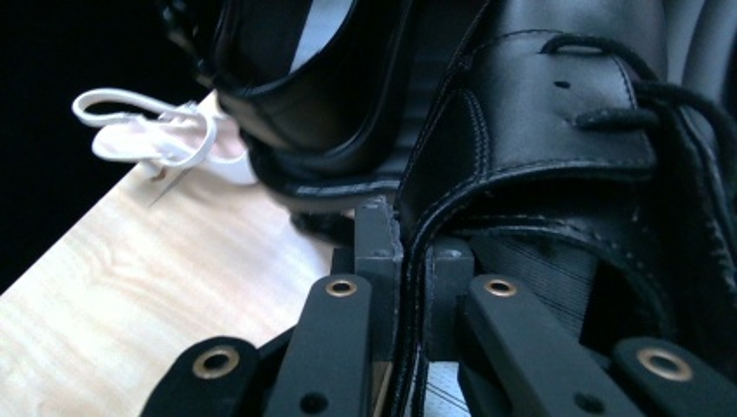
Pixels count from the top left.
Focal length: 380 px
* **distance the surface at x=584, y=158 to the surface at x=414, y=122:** 6.4 inches
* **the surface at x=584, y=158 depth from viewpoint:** 3.0 inches
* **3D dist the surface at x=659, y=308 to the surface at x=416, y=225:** 2.1 inches
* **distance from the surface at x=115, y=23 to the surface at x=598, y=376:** 44.4 inches
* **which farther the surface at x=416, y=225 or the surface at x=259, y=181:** the surface at x=259, y=181
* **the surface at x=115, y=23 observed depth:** 34.5 inches
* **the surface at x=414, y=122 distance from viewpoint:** 9.2 inches
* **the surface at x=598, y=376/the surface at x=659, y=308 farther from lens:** the surface at x=659, y=308
